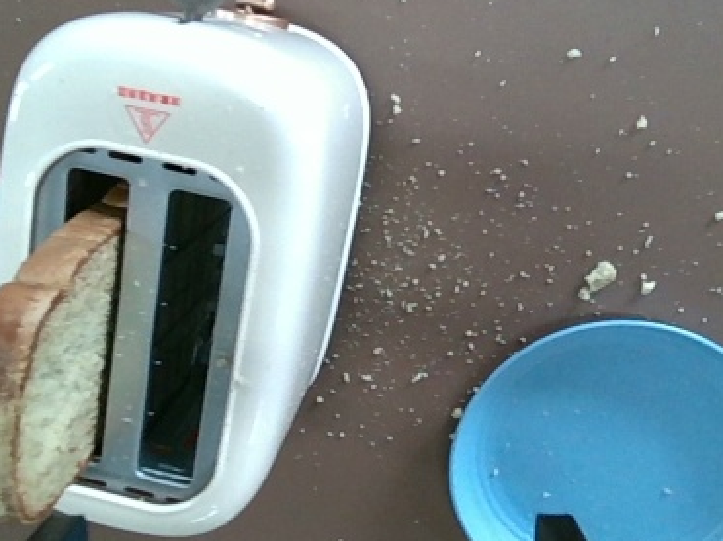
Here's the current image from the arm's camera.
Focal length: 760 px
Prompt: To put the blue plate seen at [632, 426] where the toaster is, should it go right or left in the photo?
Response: left

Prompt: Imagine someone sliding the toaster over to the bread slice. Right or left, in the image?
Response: left

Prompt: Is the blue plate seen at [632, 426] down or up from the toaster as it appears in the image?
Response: down

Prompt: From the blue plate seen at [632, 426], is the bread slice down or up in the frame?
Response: up

